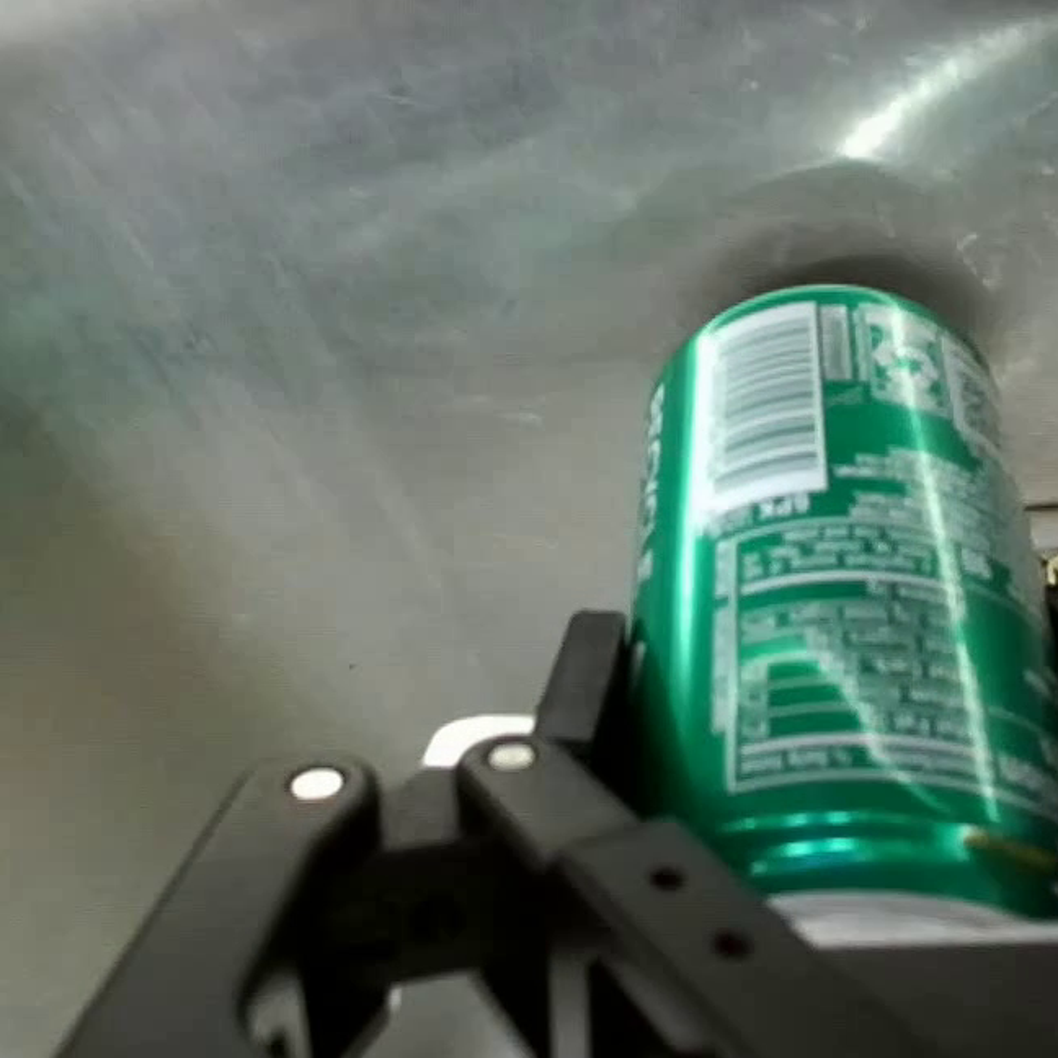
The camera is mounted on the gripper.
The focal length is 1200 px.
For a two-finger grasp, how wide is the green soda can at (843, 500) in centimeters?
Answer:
5.3
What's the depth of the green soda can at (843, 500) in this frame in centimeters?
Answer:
14.6
